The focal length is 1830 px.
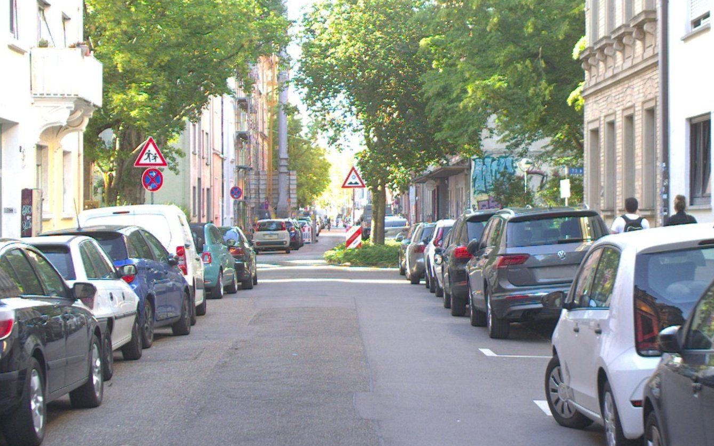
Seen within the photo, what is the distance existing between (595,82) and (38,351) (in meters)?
35.8

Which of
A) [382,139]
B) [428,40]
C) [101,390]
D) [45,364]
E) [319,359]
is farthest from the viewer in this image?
[382,139]

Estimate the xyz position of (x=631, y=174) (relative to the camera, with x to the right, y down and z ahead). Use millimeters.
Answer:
(5722, -1010, 38146)

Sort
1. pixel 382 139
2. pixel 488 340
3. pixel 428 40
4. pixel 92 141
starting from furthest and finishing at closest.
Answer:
1. pixel 382 139
2. pixel 428 40
3. pixel 92 141
4. pixel 488 340

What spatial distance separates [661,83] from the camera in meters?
33.4

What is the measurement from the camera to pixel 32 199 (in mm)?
36461

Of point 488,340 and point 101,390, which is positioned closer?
point 101,390

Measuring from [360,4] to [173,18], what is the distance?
25.5ft

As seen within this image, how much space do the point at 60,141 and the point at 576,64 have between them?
14.6m

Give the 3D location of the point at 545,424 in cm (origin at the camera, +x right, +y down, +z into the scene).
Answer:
(144, 153, 1395)

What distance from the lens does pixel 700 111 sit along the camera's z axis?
29822 mm

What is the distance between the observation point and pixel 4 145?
1317 inches

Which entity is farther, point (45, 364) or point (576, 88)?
point (576, 88)

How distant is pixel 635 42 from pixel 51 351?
24.6 meters

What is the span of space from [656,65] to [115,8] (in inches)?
818

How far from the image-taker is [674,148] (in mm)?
32069

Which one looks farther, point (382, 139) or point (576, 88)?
point (382, 139)

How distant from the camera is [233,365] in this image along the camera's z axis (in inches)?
731

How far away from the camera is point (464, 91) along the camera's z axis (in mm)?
54410

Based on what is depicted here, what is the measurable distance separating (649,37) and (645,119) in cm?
195

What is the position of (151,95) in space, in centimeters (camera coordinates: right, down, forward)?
(-531, -327, 4731)

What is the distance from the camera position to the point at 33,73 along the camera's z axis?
36.0 metres

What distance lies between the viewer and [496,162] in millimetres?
77067
